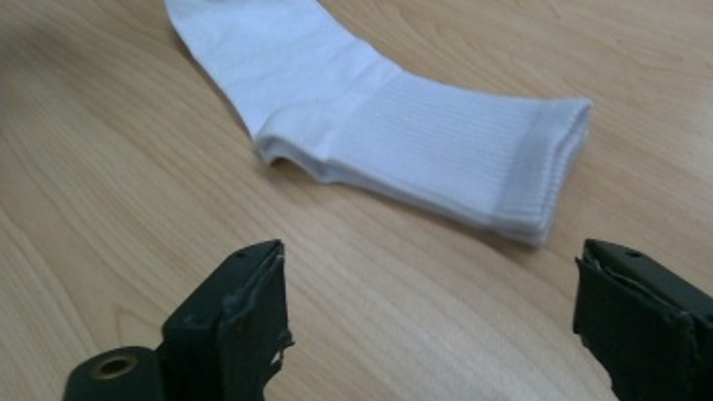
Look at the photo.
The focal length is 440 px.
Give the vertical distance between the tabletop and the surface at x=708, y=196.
0.0 cm

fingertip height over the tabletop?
6.1 cm

